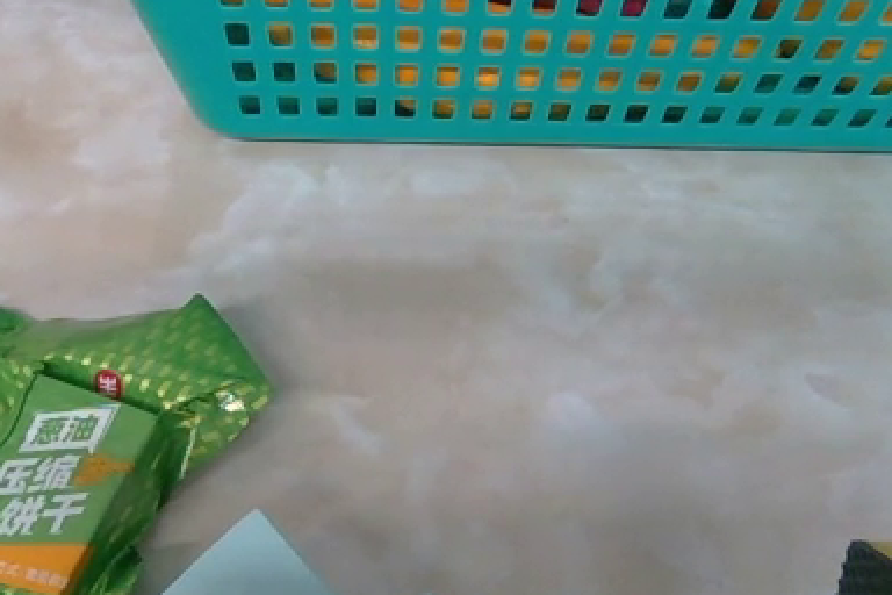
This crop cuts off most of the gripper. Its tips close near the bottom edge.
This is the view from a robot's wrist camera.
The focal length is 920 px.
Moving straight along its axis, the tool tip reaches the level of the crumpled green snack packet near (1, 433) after 3.0 inches.
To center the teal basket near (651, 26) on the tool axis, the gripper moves 2.5 inches right and 0.9 inches up.
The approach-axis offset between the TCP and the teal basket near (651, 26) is 6.1 inches.
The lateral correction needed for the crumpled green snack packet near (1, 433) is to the left.
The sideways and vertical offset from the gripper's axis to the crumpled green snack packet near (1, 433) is 3.1 inches left and 1.5 inches down.
